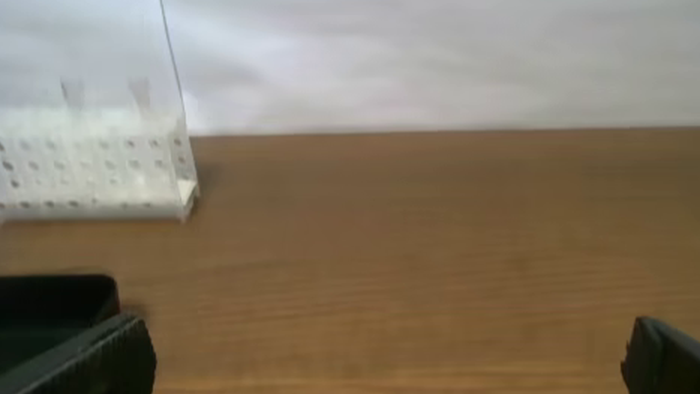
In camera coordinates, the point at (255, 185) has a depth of 0.535 m.
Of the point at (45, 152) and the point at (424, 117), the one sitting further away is the point at (424, 117).
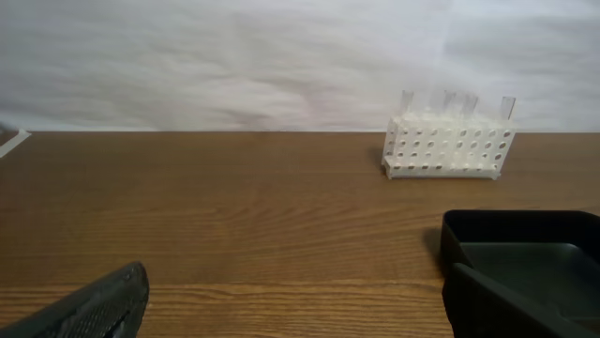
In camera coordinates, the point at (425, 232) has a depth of 0.379 m.
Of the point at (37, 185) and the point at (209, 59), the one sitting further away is the point at (209, 59).
